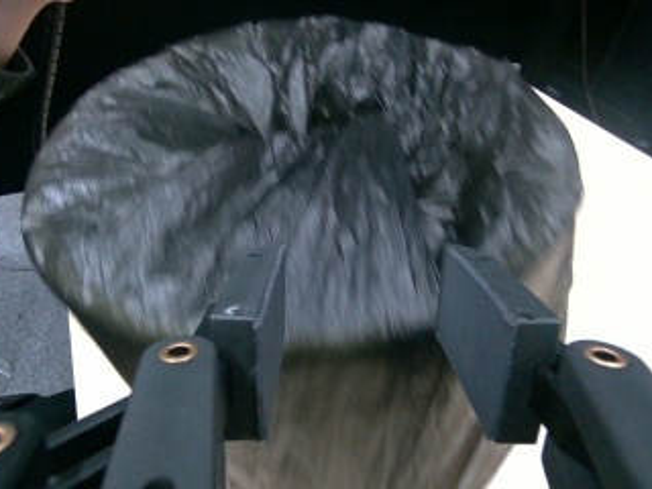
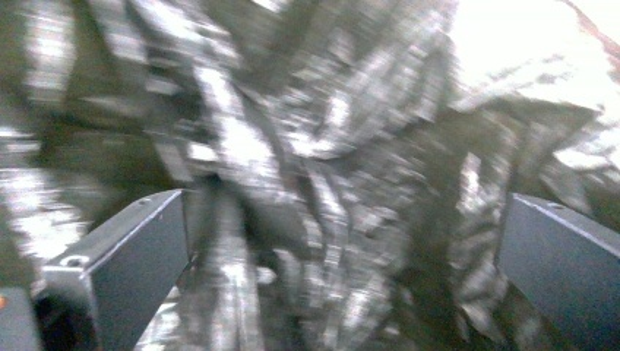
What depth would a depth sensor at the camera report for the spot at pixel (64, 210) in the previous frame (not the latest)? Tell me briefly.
Maybe 6.2 inches.
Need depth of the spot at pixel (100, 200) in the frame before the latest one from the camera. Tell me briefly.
I'd say 6.3 inches.
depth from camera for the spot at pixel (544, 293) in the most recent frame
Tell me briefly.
It's 3.1 inches away.
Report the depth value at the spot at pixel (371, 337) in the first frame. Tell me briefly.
About 4.9 inches.
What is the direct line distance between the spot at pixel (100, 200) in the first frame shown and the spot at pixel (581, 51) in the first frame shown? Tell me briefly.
71.0 inches
